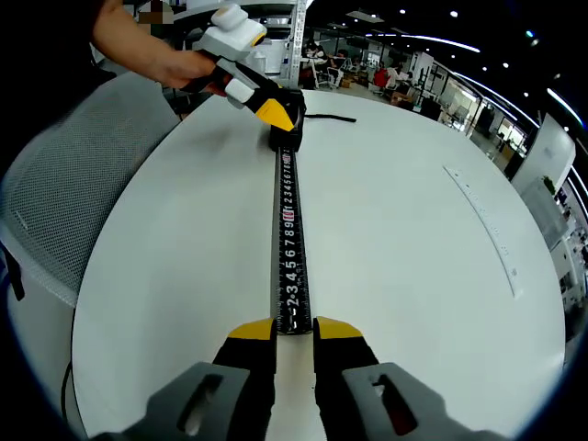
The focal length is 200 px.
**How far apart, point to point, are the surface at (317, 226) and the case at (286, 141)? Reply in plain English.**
Looks like 5.2 inches.

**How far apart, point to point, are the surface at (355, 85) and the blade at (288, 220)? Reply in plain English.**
Looks like 224.5 inches.

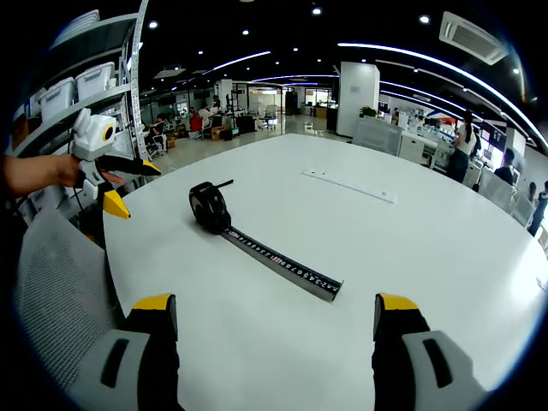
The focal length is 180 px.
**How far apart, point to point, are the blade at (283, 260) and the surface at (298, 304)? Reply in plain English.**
Looks like 2.8 inches.

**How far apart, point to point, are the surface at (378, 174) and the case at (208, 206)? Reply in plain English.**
Looks like 23.0 inches.

